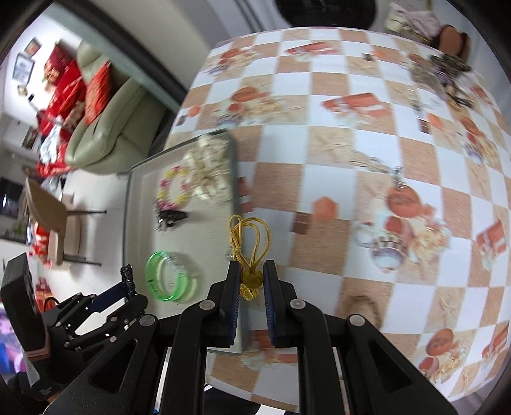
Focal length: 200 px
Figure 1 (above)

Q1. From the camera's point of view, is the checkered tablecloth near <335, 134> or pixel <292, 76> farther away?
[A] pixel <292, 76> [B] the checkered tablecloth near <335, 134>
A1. [A] pixel <292, 76>

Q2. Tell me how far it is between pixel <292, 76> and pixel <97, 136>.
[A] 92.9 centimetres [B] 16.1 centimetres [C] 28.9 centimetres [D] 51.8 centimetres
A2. [A] 92.9 centimetres

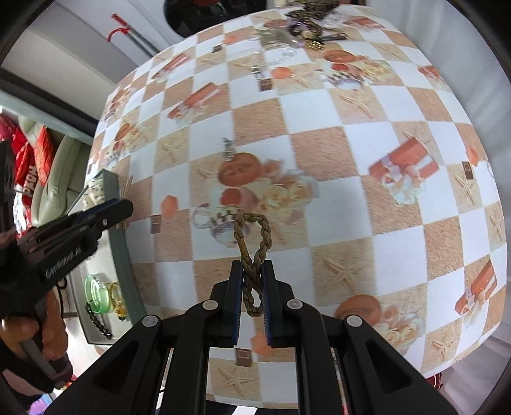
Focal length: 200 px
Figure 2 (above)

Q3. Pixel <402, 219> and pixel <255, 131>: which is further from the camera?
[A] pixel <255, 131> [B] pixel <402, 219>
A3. [A] pixel <255, 131>

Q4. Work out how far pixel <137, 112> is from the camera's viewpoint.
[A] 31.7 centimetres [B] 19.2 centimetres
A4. [A] 31.7 centimetres

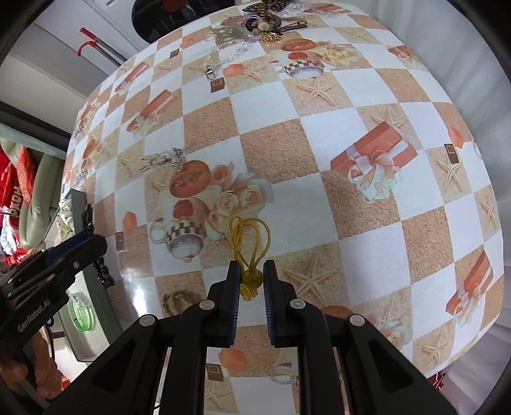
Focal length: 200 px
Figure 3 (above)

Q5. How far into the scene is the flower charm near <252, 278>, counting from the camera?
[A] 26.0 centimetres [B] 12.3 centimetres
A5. [B] 12.3 centimetres

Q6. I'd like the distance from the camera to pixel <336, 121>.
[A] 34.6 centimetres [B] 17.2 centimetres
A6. [B] 17.2 centimetres

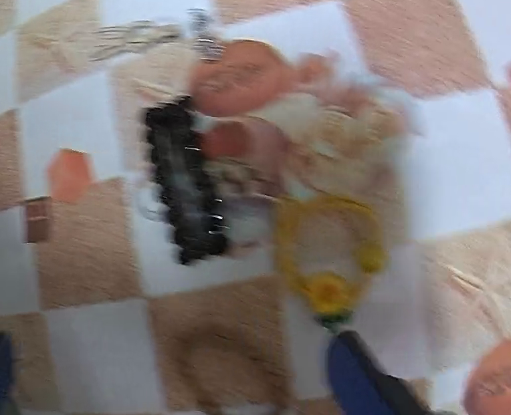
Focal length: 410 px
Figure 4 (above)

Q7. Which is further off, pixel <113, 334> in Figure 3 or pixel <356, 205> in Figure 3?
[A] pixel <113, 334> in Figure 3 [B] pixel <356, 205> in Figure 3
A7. [A] pixel <113, 334> in Figure 3

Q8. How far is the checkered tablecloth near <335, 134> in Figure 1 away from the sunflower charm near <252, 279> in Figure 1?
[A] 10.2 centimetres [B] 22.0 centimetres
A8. [B] 22.0 centimetres

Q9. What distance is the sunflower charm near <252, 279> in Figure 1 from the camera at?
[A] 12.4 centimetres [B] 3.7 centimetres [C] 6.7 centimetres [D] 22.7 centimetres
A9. [A] 12.4 centimetres

